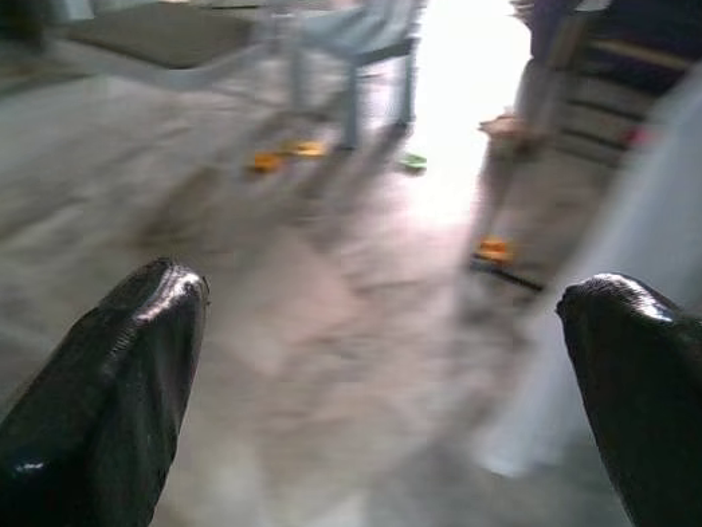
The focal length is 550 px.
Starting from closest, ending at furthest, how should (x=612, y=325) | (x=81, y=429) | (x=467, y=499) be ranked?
(x=81, y=429) < (x=612, y=325) < (x=467, y=499)

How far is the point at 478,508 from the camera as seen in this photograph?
853 mm

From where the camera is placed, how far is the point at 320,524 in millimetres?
826

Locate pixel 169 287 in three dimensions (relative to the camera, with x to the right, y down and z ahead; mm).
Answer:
(-28, 4, 84)

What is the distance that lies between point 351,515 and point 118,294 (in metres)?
0.846

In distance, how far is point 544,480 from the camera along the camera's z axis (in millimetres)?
886

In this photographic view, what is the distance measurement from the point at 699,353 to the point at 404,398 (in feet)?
3.034

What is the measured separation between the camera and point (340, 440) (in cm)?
90.5

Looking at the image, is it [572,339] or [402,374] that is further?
[402,374]

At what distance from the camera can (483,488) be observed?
0.871 m

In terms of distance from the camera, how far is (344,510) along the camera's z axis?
0.838 meters

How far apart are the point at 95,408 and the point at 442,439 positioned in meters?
0.920

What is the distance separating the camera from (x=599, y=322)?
8.9 centimetres

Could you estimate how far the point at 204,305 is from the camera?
0.341 feet

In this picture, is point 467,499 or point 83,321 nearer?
point 83,321

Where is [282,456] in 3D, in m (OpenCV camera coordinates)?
(-0.112, 0.315, 0.883)

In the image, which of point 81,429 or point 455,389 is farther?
point 455,389

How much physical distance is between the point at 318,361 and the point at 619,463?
93.7cm

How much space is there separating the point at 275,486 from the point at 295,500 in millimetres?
39

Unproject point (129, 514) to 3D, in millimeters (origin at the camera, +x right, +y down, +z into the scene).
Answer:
(-29, 33, 70)

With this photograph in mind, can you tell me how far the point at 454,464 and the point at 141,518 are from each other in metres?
0.890

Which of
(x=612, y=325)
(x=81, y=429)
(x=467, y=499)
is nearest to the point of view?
(x=81, y=429)

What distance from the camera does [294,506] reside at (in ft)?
2.754
